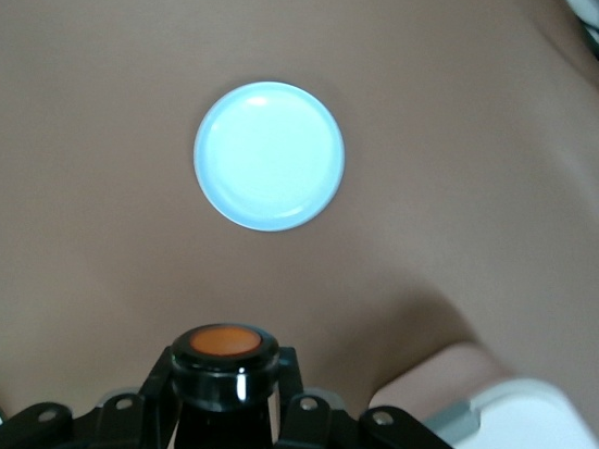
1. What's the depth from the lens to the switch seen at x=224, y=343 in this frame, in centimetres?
Roughly 13.7 centimetres.
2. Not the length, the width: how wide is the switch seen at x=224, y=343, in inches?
Roughly 1.3 inches.
